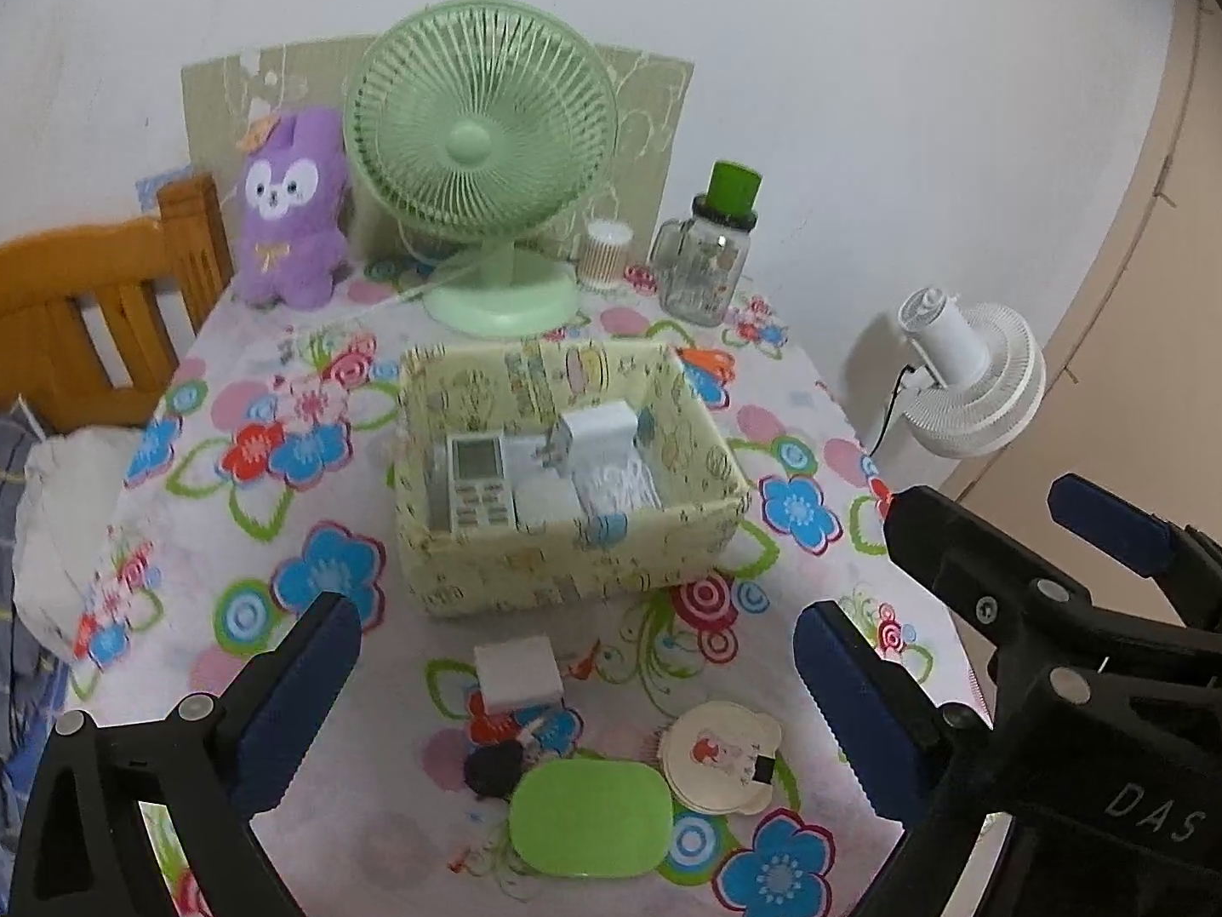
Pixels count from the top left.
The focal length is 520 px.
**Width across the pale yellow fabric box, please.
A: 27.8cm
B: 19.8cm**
B: 19.8cm

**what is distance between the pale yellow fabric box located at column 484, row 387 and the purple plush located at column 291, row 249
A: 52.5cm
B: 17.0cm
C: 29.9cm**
C: 29.9cm

